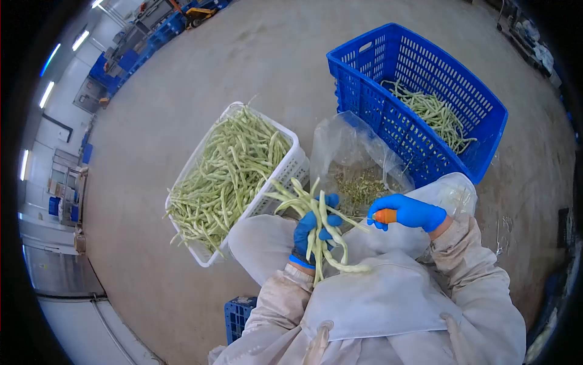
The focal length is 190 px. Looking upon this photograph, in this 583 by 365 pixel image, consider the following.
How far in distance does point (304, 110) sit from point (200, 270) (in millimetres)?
1229

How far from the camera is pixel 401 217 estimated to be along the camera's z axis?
1.009 feet

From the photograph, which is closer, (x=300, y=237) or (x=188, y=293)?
(x=300, y=237)

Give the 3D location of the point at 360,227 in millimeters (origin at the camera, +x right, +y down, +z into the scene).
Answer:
(109, 67, 344)

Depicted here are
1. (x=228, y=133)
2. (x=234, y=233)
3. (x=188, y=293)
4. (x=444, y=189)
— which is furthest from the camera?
(x=188, y=293)

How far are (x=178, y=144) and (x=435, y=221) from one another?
1.850m

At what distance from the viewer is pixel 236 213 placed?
0.632 meters

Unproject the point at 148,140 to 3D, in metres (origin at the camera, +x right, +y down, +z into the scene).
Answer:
(-1.537, -0.510, 1.328)

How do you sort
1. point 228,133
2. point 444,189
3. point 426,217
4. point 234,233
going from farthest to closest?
point 228,133 → point 234,233 → point 444,189 → point 426,217

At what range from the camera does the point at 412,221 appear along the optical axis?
0.300 m

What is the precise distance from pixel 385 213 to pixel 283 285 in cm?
24.5

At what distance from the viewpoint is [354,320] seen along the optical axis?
0.589 feet

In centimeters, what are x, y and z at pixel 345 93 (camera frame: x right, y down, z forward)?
(19.3, -45.9, 77.2)

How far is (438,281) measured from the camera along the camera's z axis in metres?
0.309

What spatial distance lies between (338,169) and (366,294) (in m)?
0.719

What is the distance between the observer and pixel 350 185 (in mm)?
849

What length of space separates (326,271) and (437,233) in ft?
0.832

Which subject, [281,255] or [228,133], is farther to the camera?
[228,133]

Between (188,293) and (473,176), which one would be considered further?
(188,293)

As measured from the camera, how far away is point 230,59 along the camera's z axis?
1.321m

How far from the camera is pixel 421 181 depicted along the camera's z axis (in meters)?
0.712

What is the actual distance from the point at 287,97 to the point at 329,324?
129.3 centimetres

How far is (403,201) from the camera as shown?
310 mm
